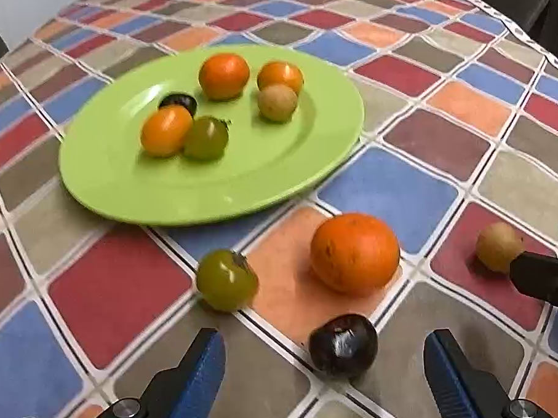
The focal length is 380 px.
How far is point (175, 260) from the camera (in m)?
0.188
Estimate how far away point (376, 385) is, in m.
0.154
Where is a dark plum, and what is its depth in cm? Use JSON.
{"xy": [342, 347], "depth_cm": 14.3}
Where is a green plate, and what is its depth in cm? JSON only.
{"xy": [231, 196], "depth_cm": 19.6}
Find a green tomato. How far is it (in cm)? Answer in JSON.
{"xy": [226, 280], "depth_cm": 15.8}
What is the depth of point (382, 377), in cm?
15.6
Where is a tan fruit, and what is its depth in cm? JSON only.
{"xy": [499, 246], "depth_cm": 18.0}
